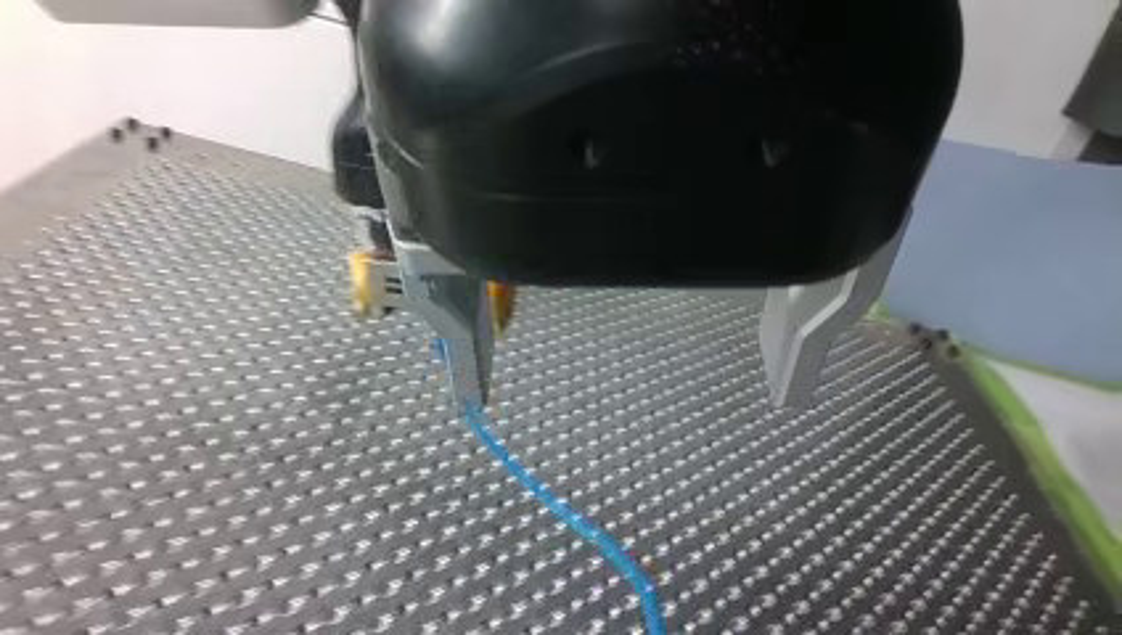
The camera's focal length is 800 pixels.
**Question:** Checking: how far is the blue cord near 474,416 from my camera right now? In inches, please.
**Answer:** 19.7

